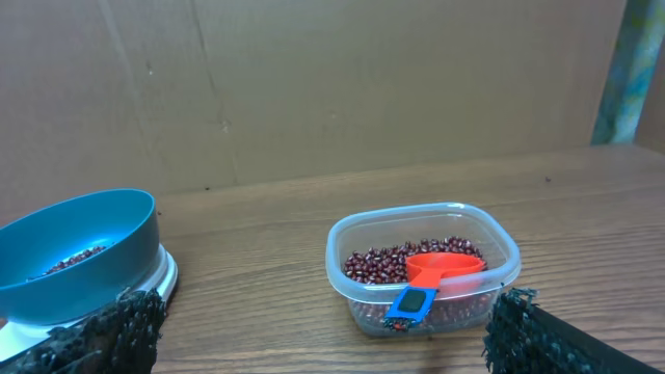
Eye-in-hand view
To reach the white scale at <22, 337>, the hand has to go left.
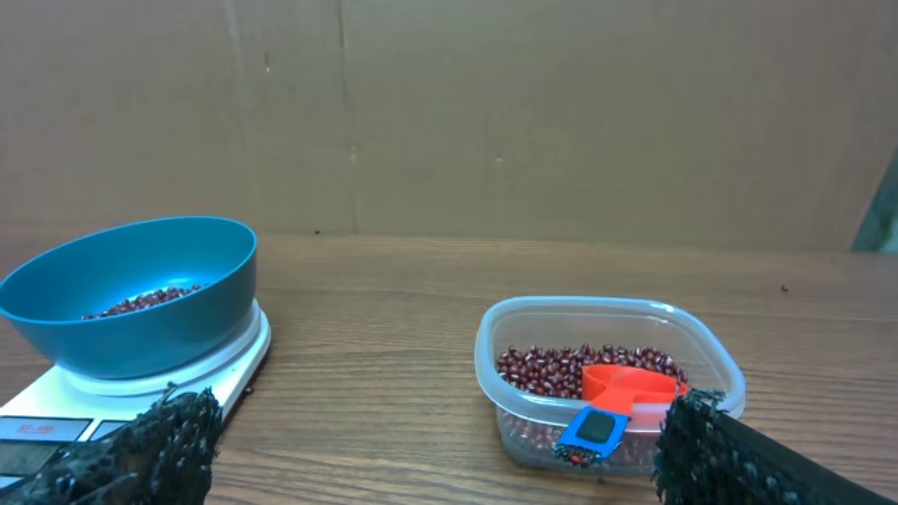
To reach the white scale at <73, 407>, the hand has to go left.
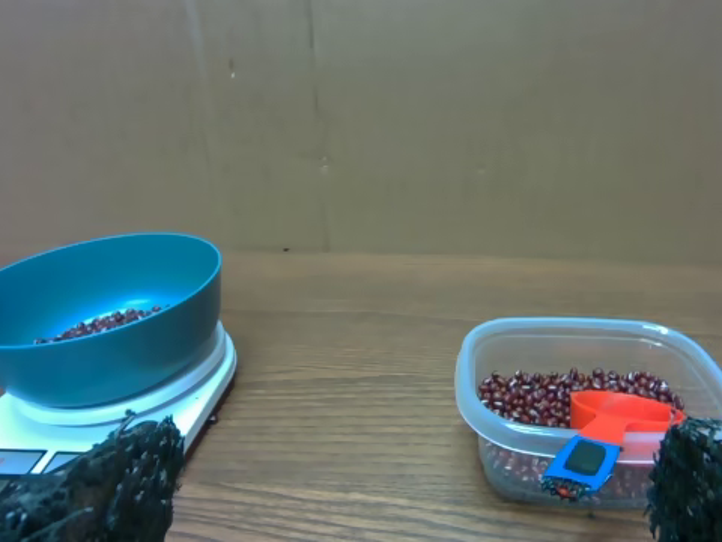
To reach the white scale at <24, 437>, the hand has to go left.
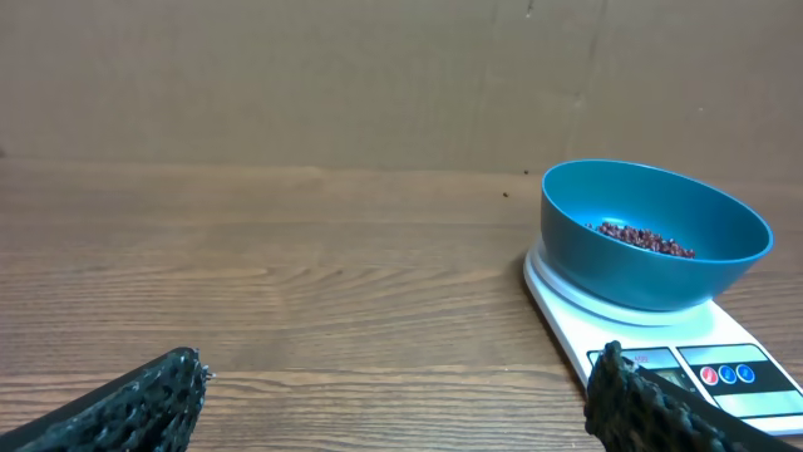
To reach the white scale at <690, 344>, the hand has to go right.
